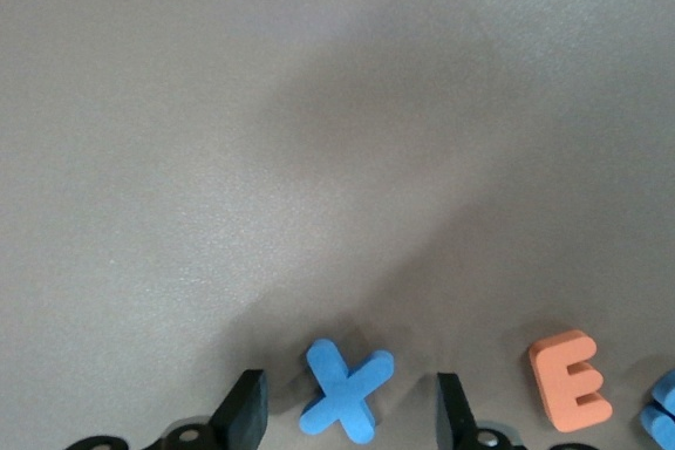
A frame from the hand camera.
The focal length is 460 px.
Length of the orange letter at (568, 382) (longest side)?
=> 1.3 inches.
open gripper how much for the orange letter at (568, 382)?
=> 0.8 inches.
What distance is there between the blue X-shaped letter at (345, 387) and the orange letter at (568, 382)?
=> 3.0 inches.
